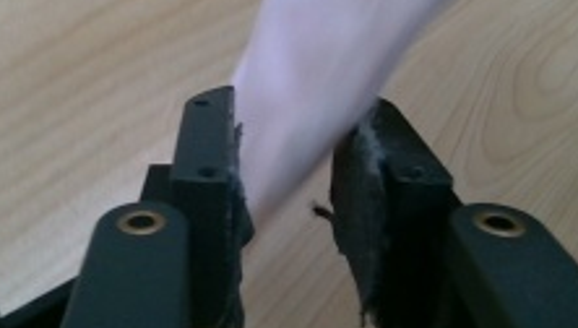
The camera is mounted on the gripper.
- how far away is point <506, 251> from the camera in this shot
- around 6.9 cm
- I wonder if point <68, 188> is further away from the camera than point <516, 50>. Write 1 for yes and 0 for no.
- 0
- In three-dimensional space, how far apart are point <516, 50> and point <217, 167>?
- around 20.1 cm
